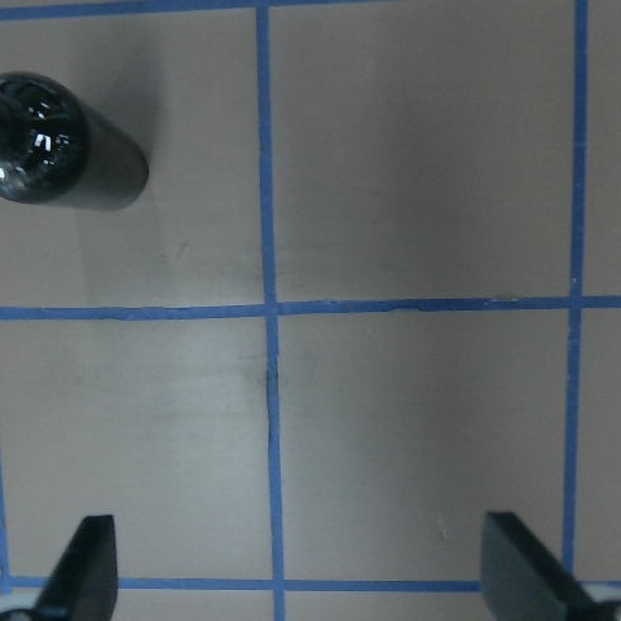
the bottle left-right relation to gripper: left
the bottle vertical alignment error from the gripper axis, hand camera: 5.0 in up
